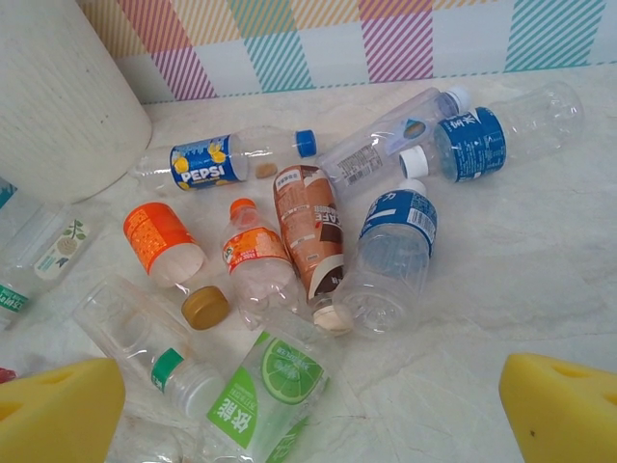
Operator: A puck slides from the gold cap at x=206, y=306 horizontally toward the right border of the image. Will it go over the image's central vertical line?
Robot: Yes.
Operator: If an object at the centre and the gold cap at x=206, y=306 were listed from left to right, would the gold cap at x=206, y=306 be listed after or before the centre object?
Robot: Before.
